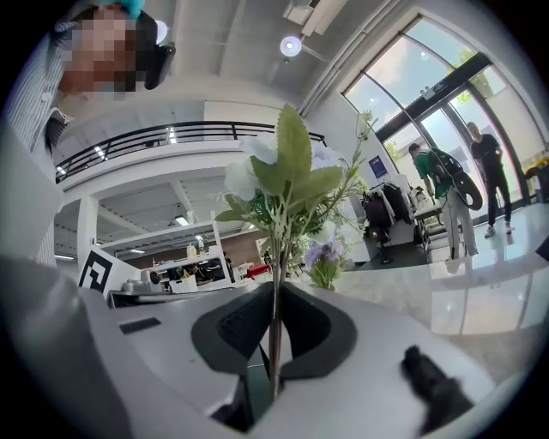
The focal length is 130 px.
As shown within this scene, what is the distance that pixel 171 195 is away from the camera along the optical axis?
2431 mm

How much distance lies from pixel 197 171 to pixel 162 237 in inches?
44.23

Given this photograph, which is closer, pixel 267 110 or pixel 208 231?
pixel 208 231

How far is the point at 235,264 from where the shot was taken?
631.9 centimetres

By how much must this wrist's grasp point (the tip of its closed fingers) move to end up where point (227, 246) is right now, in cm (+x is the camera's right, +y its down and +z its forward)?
(-253.2, 136.9, 627.5)

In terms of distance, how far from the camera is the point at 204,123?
2.092m

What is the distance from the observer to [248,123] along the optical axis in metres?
2.501

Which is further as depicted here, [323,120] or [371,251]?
[323,120]

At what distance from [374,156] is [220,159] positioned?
3.246 m

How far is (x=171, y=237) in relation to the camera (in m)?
1.690

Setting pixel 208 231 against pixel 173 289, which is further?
pixel 208 231

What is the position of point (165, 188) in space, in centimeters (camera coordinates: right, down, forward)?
(-232.2, -64.2, 216.4)

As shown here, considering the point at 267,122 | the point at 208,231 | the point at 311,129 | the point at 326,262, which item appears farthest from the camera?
the point at 311,129

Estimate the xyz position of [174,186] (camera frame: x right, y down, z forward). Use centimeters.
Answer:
(-174.6, -55.7, 184.2)

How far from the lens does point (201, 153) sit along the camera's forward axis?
1.723 metres

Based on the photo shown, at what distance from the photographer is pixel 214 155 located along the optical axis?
5.922ft

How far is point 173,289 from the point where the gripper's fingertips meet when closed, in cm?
171.9

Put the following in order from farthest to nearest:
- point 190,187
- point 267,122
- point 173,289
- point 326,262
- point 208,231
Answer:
point 267,122 → point 190,187 → point 208,231 → point 173,289 → point 326,262

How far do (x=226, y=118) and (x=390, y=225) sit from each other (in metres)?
4.429

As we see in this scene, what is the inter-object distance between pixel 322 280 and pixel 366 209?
2.532 metres

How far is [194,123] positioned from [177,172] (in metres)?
1.345

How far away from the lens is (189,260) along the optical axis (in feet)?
4.655

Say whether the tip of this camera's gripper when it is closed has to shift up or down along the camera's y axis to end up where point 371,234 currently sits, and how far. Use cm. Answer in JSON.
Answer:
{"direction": "down", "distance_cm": 25.4}

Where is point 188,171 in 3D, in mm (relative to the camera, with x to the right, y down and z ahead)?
(-1312, -699, 1639)

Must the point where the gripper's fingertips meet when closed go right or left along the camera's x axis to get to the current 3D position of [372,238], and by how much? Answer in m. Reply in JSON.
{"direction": "right", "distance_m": 1.922}

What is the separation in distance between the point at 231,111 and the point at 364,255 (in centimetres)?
490.9

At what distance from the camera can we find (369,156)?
2518 millimetres
